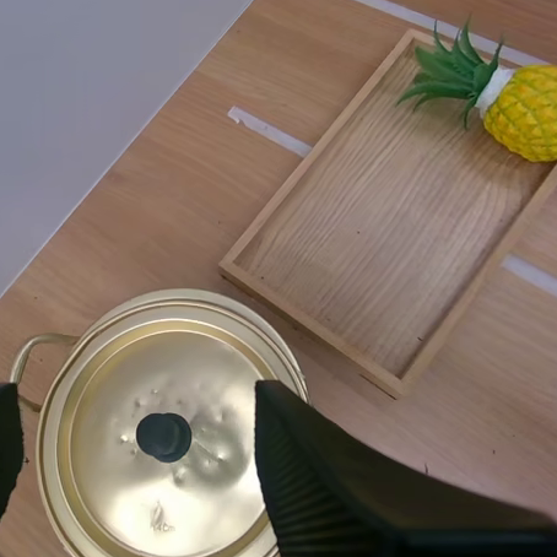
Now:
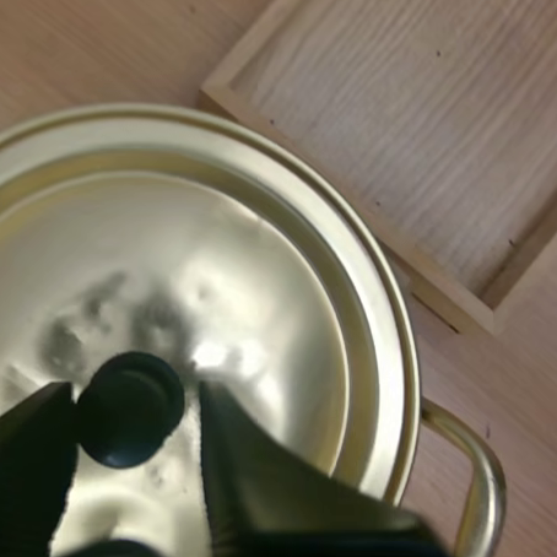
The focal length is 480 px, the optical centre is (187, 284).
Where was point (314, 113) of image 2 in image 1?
[287, 271]
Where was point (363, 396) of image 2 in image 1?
hidden
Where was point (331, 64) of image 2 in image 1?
[295, 244]
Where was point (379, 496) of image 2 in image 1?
hidden
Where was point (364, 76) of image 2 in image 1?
[315, 249]
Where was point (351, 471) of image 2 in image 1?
hidden
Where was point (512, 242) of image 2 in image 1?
[419, 338]
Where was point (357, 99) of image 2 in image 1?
[311, 262]
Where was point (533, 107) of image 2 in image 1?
[423, 257]
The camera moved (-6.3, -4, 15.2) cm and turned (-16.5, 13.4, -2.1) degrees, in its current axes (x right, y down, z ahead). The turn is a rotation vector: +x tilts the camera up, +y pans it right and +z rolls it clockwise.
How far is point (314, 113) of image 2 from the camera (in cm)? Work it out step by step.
Same point in image 1: (287, 271)
Lens distortion: small
With the camera's turn undone = (287, 271) rotated by (16.5, -13.4, 2.1) degrees = (178, 131)
Shift in x = 178 - 314 = -136 px
Pixels from centre = 178 - 187 = -9 px
Depth = (focal length × move right - pixels from centre × move ahead) / shift = (480 × (-6.3) - (-9) × 15.2) / (-136) = (-3024 - (-136.8)) / (-136) = -2887.2 / (-136) = 21.2 cm
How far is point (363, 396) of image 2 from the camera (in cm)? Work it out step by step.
Same point in image 1: hidden, so can't triangulate
Depth ≈ 14.5 cm
